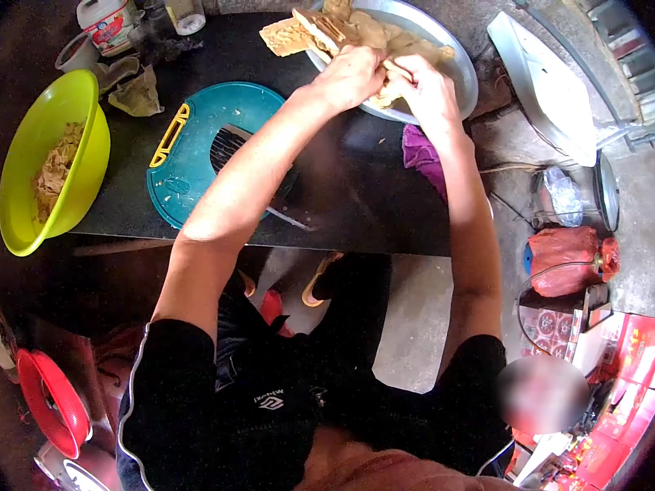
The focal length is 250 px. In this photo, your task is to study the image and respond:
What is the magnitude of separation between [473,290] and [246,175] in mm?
298

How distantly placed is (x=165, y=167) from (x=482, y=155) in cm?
152.1

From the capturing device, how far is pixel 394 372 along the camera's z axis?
1.097 m

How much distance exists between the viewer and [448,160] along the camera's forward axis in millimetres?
268

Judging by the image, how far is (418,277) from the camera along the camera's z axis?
1.151 m

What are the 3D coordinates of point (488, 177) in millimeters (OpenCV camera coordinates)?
(971, -405, 1246)

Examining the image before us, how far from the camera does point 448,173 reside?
27.8 centimetres

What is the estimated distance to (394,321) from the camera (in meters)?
1.116

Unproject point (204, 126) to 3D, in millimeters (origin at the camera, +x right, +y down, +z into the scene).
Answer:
(-223, -220, 386)

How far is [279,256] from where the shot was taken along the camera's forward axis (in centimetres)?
102.1

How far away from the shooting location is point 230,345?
0.469m

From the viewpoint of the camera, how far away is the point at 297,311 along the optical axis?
1.043m

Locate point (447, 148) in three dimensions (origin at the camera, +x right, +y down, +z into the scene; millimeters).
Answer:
(145, -116, 261)

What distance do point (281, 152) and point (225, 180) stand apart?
6.5 centimetres

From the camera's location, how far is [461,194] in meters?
0.274

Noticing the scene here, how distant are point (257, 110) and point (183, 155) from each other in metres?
0.160
